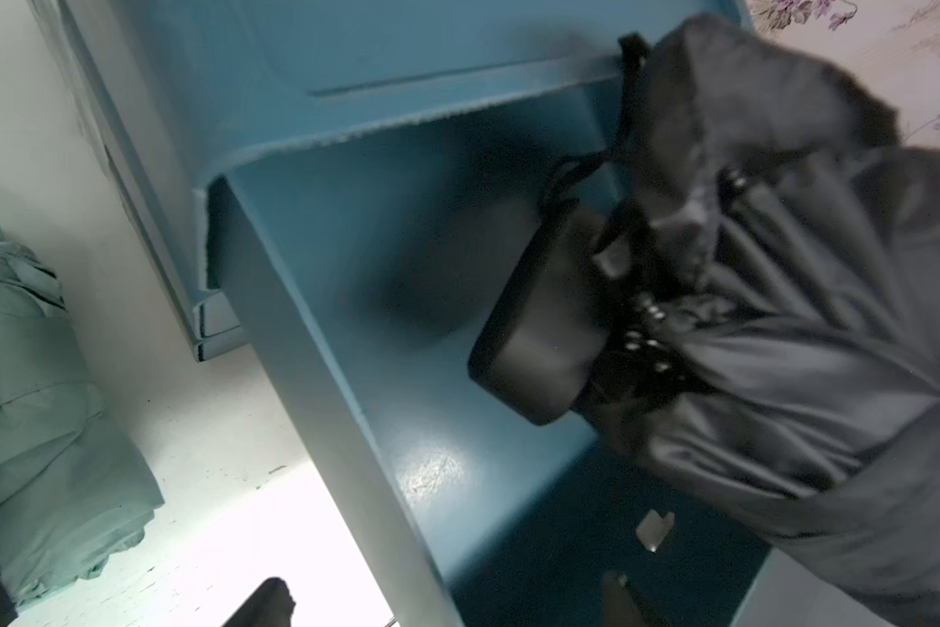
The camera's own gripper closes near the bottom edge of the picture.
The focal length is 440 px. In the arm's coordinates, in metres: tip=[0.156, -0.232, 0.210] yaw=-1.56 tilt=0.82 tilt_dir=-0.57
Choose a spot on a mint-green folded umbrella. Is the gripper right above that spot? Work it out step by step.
Mint-green folded umbrella: at (25, 405)
Where the gripper would land: (449, 596)
Offset right in the image ≈ -0.111 m
Offset up in the image ≈ 0.045 m
Image right, in the arm's axes = (cos(yaw), sin(yaw)) = (cos(-1.56), sin(-1.56)) = (0.011, -1.000)
Image up, in the arm's axes = (-sin(yaw), cos(yaw)) = (1.000, 0.011)
Move = offset right * image right + offset up * image up = -0.111 * (0.011, -1.000) + 0.045 * (1.000, 0.011) = (0.044, 0.111) m
Target = tip + move = (0.156, -0.232) + (0.044, 0.111) = (0.200, -0.121) m
Length of the move = sqrt(0.044^2 + 0.111^2) = 0.119 m
Lined up (within 0.02 m)? 0.119 >= 0.02, so no
